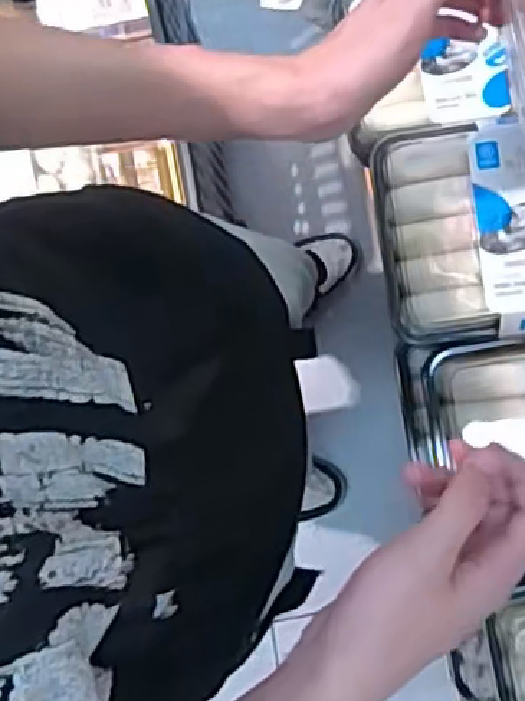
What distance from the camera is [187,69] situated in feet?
1.207

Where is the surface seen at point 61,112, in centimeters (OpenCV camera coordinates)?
(-9.3, -11.2, 39.0)

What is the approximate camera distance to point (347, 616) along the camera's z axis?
0.361 m

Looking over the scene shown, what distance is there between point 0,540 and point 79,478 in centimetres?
7.5

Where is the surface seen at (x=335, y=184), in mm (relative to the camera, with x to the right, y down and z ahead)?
(119, -271, 1322)

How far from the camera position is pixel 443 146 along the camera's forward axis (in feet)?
1.859

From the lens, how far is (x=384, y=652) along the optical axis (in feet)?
1.178

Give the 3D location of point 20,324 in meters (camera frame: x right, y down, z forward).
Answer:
(-0.089, -0.013, 0.336)

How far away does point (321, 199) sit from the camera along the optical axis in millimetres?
1330

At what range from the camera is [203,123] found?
38.2cm

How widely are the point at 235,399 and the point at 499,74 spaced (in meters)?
0.354

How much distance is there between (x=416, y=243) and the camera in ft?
1.914

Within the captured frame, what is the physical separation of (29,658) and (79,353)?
11.0 cm

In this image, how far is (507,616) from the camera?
1.886 ft

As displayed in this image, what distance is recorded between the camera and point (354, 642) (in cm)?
35.9
